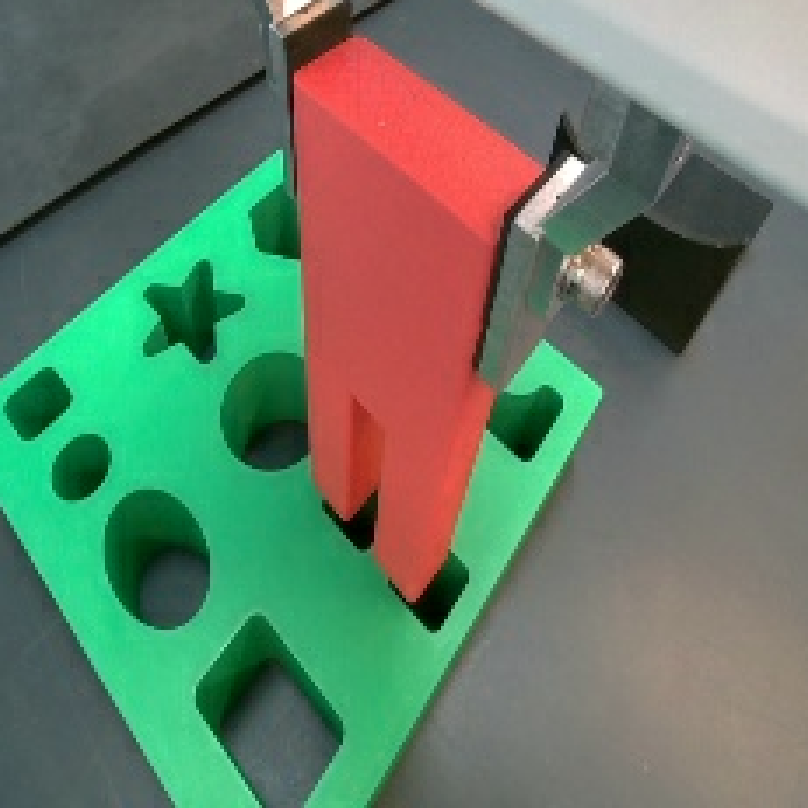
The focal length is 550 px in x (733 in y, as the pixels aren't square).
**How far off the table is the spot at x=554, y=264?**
0.201 m

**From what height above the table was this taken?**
0.275 m

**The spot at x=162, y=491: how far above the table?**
0.047 m

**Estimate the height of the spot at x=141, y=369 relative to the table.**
0.049 m

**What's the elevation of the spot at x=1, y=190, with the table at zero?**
0.021 m

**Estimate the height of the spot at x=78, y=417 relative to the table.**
0.048 m

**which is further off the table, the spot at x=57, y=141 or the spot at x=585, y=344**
the spot at x=57, y=141

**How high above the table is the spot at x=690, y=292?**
0.037 m

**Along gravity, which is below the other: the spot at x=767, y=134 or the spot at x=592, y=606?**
the spot at x=592, y=606

